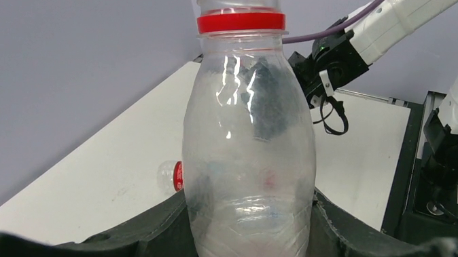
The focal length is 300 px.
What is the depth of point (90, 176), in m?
0.638
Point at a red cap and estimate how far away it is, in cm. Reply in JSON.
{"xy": [237, 21], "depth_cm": 9.0}
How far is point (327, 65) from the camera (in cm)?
39.6
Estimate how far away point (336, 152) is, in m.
0.651
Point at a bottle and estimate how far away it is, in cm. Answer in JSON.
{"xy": [249, 159], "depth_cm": 9.5}
